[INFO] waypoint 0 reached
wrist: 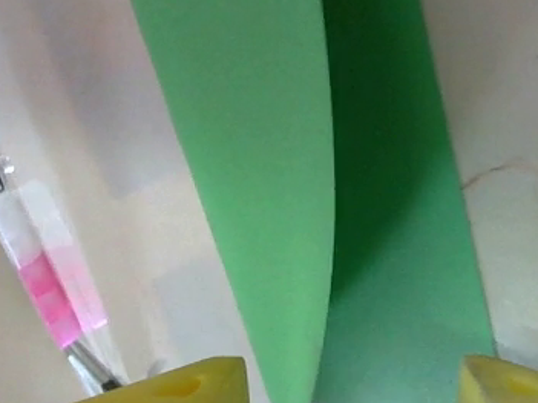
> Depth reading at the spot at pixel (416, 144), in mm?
105 millimetres
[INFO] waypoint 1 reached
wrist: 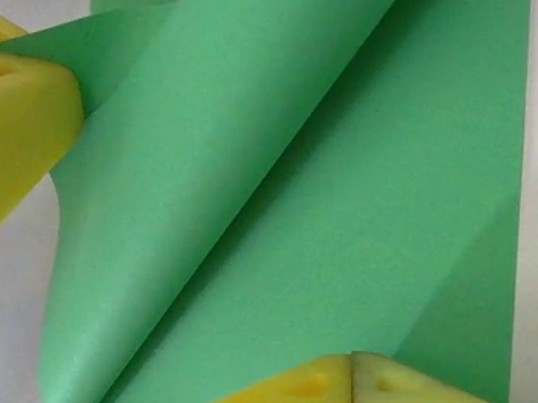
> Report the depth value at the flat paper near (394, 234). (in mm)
89 millimetres
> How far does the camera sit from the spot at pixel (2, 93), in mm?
101 millimetres
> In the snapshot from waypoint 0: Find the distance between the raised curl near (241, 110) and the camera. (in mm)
141 millimetres
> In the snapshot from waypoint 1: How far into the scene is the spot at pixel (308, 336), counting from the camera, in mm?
101 millimetres
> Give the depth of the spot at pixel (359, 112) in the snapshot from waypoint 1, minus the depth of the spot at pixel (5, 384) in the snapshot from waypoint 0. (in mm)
-654 millimetres
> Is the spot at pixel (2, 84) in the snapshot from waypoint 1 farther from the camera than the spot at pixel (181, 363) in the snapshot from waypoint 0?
No
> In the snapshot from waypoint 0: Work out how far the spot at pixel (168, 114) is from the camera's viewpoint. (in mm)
177 millimetres
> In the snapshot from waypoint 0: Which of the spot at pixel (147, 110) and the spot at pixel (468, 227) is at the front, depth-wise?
The spot at pixel (468, 227)
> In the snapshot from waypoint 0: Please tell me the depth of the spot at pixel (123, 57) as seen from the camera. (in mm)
201 millimetres
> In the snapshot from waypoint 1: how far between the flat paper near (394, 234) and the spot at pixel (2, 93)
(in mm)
66 millimetres
